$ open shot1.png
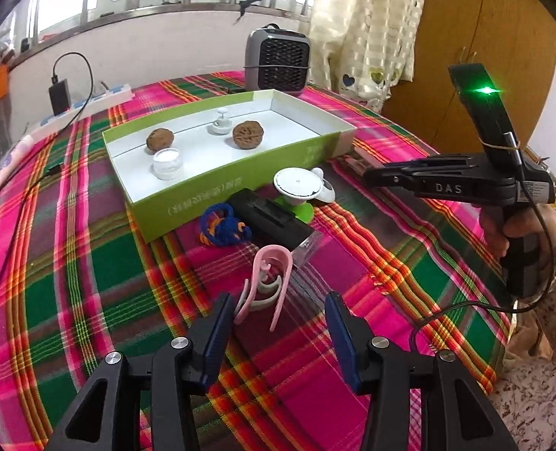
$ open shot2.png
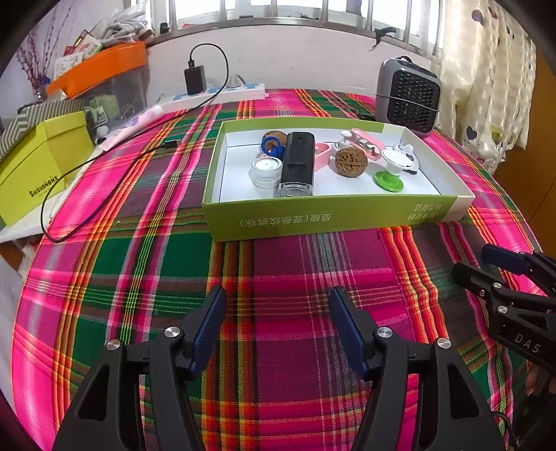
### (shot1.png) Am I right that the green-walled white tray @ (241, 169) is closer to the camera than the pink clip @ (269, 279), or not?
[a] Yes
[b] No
b

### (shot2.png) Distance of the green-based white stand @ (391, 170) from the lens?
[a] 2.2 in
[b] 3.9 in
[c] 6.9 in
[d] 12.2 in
c

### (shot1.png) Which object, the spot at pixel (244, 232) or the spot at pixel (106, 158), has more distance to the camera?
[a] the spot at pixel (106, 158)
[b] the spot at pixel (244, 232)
a

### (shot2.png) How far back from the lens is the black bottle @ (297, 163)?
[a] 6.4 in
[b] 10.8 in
a

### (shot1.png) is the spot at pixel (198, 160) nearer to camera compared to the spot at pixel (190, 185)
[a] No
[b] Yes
a

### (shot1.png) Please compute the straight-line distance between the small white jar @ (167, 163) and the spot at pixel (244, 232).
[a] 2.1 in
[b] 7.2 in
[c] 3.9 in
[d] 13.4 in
c

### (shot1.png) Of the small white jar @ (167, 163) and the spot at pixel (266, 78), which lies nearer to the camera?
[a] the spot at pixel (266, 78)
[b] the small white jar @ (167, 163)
b

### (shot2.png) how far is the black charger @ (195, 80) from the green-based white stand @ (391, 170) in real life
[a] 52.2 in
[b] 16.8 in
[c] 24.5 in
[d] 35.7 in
b

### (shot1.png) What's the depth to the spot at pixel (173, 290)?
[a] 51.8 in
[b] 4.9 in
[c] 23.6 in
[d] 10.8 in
b

